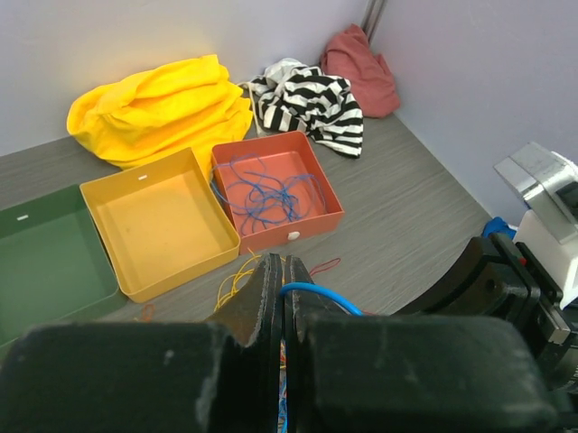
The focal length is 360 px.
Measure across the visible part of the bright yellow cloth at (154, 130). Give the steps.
Actual size: about 32.3 cm
Opposite edges: (90, 150), (249, 102)
Apparent size = sqrt((249 - 90)^2 + (150 - 102)^2) = 166 px
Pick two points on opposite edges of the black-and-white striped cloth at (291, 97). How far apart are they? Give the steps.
Actual size: about 26.7 cm
Opposite edges: (248, 82), (362, 121)
Apparent size = sqrt((362 - 248)^2 + (121 - 82)^2) = 120 px
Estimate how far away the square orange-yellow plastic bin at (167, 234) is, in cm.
60.0
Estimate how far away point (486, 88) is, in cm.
67.8
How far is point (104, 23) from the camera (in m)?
0.54
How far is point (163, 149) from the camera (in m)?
0.63
